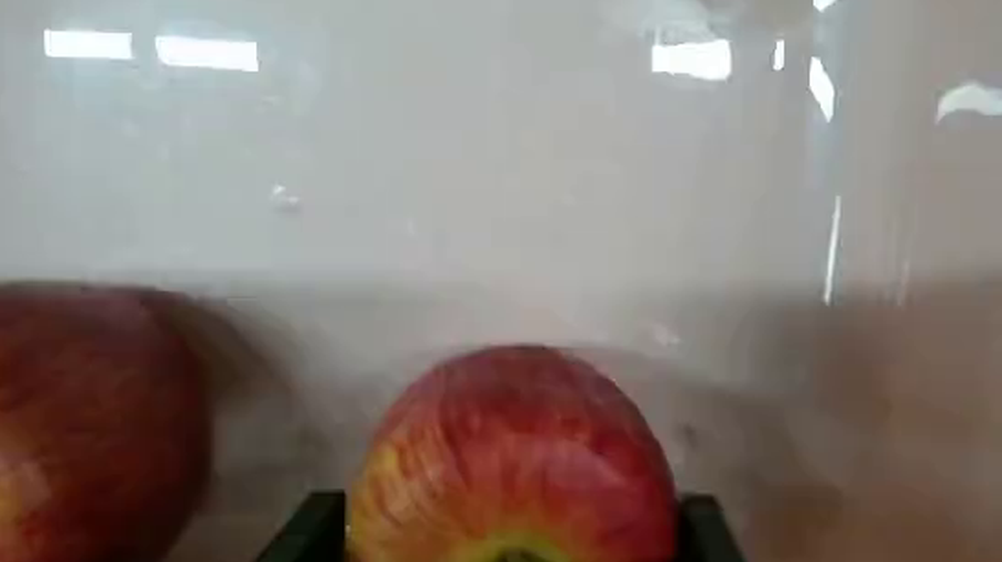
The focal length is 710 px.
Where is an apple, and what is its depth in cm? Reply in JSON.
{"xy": [510, 533], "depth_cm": 12.2}
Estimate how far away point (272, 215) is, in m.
0.173
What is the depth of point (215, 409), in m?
0.179
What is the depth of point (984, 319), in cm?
17.8
